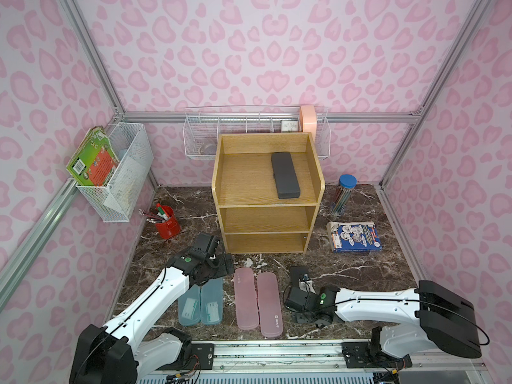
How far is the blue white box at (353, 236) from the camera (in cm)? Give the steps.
Real size ≈ 21.6 cm
Edges: (327, 236), (379, 236)
Size in the image = 379 − 327 = 52 px
Focal length ≈ 240 px
Depth = focal length × real size ÷ size in the image = 240 × 21.6 ÷ 52 = 99.7 cm
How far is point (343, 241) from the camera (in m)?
0.99
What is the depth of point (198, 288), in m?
0.88
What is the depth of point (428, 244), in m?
0.98
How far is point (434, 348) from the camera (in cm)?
49.6
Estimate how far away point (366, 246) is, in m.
0.97
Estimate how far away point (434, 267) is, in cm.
94.3
